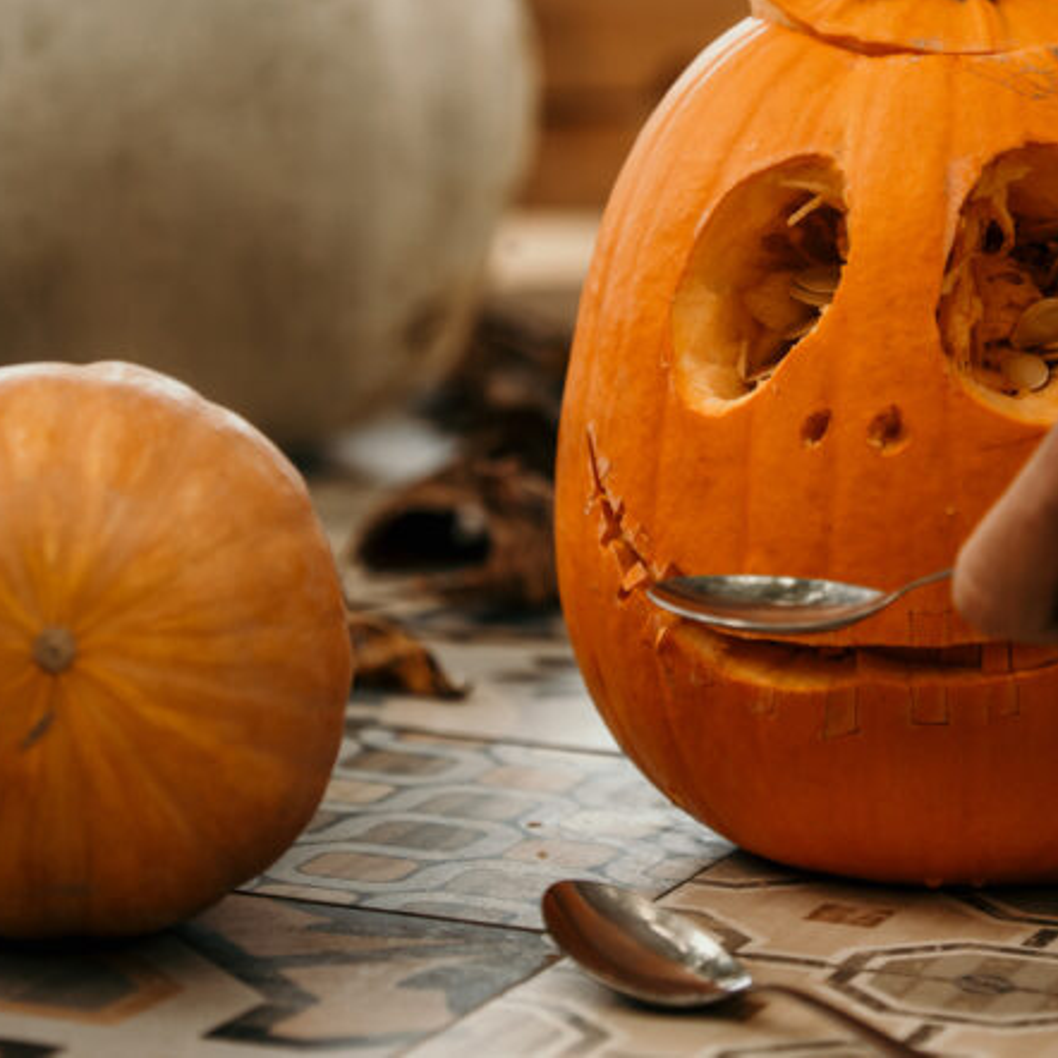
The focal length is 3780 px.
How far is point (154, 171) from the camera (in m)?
1.444
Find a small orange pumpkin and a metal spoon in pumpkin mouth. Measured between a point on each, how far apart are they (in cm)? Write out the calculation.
Small orange pumpkin: at (898, 379), depth ≈ 98.2 cm
Metal spoon in pumpkin mouth: at (776, 602), depth ≈ 97.7 cm
Difference in the image plane ≈ 6.5 cm
Depth difference = 98.2 - 97.7 = 0.5 cm
Distance = √(difference in the image plane² + depth difference²) = √(6.5² + 0.5²) = 6.5 cm
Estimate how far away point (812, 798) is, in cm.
99.0
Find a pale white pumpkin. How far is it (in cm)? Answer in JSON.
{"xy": [166, 94], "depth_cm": 144.1}
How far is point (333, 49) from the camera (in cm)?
146.4
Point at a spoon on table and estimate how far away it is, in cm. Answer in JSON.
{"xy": [669, 956], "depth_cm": 91.6}
